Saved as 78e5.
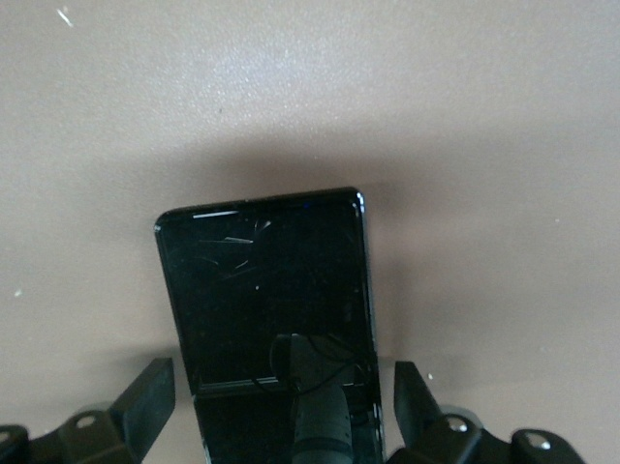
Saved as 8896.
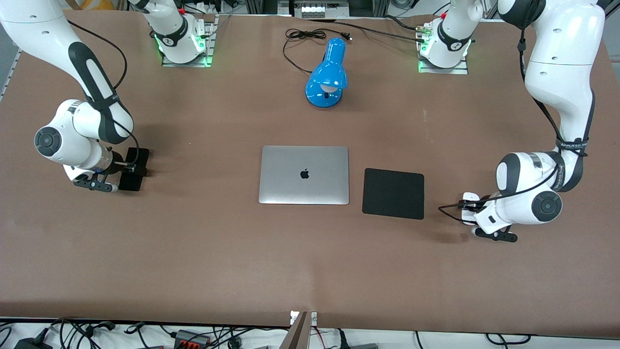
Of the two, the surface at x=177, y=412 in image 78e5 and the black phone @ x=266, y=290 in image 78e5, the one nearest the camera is the black phone @ x=266, y=290 in image 78e5.
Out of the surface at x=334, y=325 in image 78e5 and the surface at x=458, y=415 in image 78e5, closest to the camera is the surface at x=458, y=415 in image 78e5.
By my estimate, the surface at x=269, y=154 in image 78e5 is 13.0 centimeters from the camera.
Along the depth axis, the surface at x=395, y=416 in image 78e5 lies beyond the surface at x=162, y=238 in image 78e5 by 2.1 centimeters.
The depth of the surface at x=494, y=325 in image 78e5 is 14.7 centimeters.
